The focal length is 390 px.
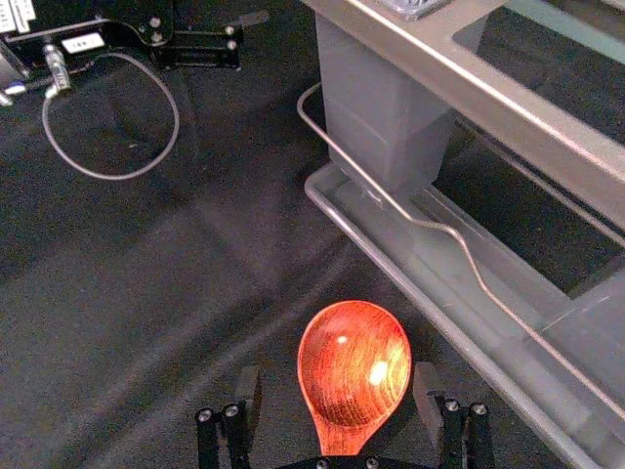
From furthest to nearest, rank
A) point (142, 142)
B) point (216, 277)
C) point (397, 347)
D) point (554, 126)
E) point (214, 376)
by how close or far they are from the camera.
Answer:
point (142, 142) → point (216, 277) → point (214, 376) → point (397, 347) → point (554, 126)

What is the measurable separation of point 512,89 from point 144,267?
0.26 meters

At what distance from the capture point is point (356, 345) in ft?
0.71

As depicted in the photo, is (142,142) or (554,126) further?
(142,142)

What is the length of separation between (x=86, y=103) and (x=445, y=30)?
360mm

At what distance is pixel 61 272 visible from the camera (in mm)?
293

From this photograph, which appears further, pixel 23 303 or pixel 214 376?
pixel 23 303

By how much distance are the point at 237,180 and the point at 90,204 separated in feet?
0.41

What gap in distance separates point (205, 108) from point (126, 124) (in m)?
0.07

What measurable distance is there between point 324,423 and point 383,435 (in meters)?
0.04

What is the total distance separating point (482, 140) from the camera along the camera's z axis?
29.0cm

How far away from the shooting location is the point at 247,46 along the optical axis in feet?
1.21

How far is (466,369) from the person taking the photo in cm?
22.5

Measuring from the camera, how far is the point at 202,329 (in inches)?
10.20

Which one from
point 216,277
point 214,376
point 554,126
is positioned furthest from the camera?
point 216,277

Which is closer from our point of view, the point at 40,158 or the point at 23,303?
the point at 23,303

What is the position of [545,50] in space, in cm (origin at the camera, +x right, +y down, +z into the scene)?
(21.1, -16.8, 34.5)

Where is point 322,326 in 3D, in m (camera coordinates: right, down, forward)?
(0.006, 0.052, 0.219)

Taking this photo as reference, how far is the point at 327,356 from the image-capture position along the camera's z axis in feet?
0.71

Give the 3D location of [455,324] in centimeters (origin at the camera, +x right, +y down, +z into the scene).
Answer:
(8.6, 5.3, 22.9)

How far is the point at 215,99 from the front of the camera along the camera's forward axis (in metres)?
0.35

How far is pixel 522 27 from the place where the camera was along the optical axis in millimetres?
364

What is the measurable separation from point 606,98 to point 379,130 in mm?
246
